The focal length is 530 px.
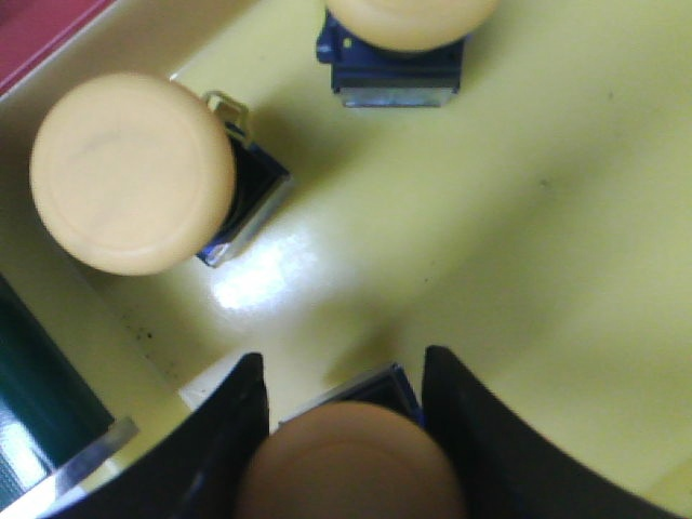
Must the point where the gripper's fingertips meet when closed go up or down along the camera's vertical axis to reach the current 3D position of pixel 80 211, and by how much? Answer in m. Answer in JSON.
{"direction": "up", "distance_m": 0.039}

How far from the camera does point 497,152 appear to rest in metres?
0.17

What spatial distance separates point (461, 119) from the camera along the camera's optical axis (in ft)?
0.57

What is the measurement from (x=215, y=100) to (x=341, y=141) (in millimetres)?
47

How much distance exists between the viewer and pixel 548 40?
0.17m

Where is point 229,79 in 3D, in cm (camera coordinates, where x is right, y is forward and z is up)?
(-3.7, 17.5, 5.5)

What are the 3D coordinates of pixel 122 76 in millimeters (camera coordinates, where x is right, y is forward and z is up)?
(-42, 102, 32)

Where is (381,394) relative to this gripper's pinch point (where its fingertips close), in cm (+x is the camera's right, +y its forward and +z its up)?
(0.7, 1.5, -0.4)

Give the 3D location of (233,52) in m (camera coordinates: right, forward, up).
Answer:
(-0.036, 0.175, 0.064)

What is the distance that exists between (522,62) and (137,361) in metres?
0.16

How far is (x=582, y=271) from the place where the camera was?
6.80 inches

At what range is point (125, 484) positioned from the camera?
6.8 cm

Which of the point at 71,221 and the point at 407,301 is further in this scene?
the point at 407,301

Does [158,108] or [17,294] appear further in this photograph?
[17,294]

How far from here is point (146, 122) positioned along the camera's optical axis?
0.10 m

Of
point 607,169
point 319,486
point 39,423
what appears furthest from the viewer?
point 607,169

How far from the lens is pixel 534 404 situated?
175mm

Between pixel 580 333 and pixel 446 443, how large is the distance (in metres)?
0.10

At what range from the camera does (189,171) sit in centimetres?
9.9

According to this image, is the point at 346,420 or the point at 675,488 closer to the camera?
the point at 346,420

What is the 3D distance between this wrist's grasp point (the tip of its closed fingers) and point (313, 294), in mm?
64

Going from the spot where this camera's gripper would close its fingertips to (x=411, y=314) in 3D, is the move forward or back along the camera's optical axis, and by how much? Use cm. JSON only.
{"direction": "forward", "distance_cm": 5.9}

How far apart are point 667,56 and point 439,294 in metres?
0.10

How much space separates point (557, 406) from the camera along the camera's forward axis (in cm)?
17.5

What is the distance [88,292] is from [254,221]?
6.4 cm

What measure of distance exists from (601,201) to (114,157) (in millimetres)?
145

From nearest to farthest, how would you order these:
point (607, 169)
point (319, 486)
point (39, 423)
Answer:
point (319, 486)
point (39, 423)
point (607, 169)
